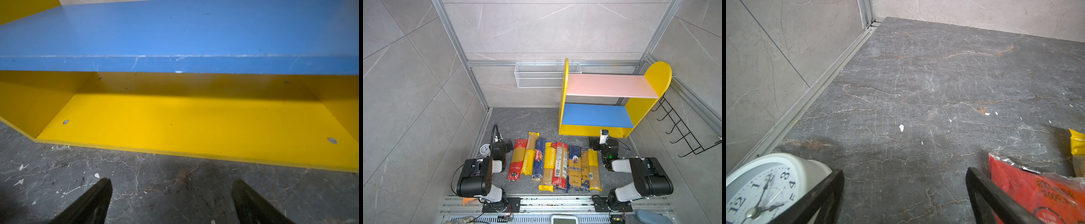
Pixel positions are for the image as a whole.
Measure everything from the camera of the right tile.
For alignment with the small white clock at (765, 184), the direction of travel is left.
The along-axis distance from the fingertips to the small white clock at (765, 184) works out to 0.6 cm.
